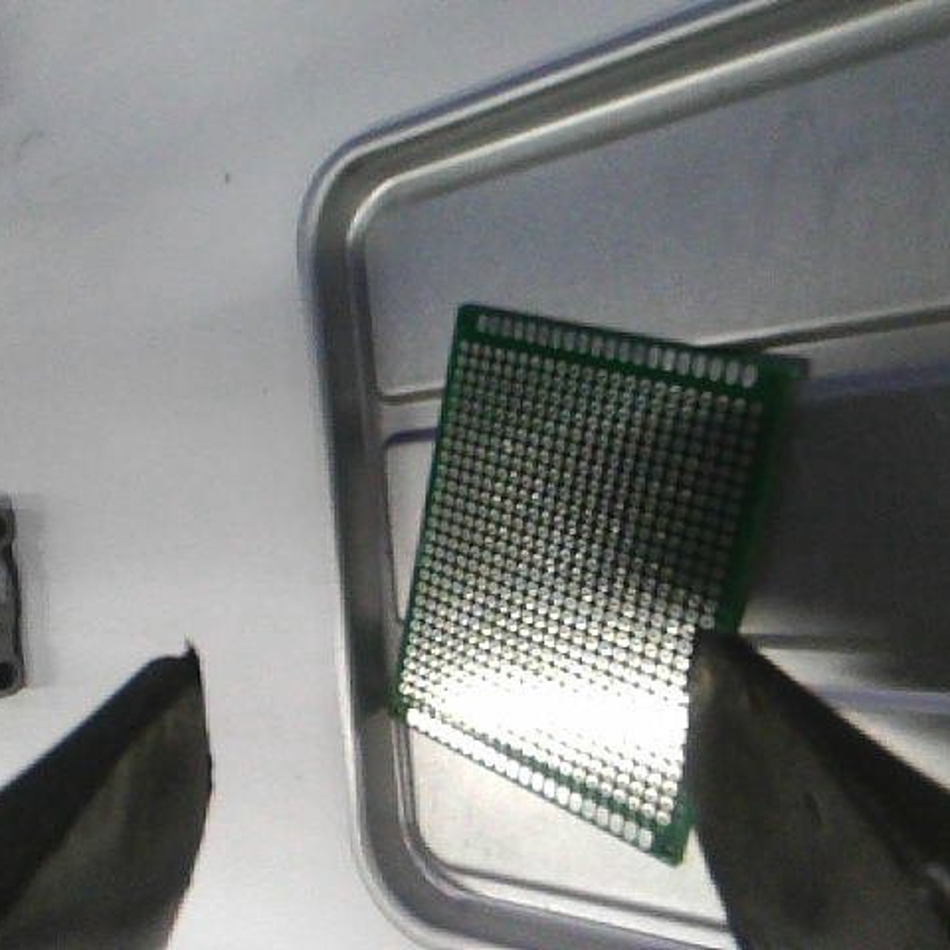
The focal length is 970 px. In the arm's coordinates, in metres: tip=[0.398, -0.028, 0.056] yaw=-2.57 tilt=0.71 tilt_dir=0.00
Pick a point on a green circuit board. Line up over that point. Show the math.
Green circuit board: at (604, 460)
Spot straight below the gripper: (629, 648)
Gap right in the picture ~ -0.004 m
Gap up in the picture ~ 0.030 m
Picture right, in the arm's axes = (cos(yaw), sin(yaw)) = (cos(-2.57), sin(-2.57)) = (-0.841, -0.541)
Picture up, in the arm's axes = (-sin(yaw), cos(yaw)) = (0.541, -0.841)
Move = gap right * picture right + gap up * picture up = -0.004 * (-0.841, -0.541) + 0.030 * (0.541, -0.841) = (0.020, -0.023) m
New position = tip + move = (0.398, -0.028) + (0.020, -0.023) = (0.418, -0.051) m
Length of the move = sqrt(0.020**2 + (-0.023)**2) = 0.030 m
Lined up before moving (within 0.02 m)? 0.030 >= 0.02, so no
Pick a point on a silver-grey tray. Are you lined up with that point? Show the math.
Silver-grey tray: at (816, 179)
Spot straight below the gripper: (629, 648)
Gap right in the picture ~ 0.030 m
Gap up in the picture ~ 0.069 m
Picture right, in the arm's axes = (cos(yaw), sin(yaw)) = (cos(-2.57), sin(-2.57)) = (-0.841, -0.541)
Picture up, in the arm's axes = (-sin(yaw), cos(yaw)) = (0.541, -0.841)
Move = gap right * picture right + gap up * picture up = 0.030 * (-0.841, -0.541) + 0.069 * (0.541, -0.841) = (0.012, -0.074) m
New position = tip + move = (0.398, -0.028) + (0.012, -0.074) = (0.410, -0.102) m
Length of the move = sqrt(0.012**2 + (-0.074)**2) = 0.075 m
Lined up (within 0.02 m)? 0.075 >= 0.02, so no
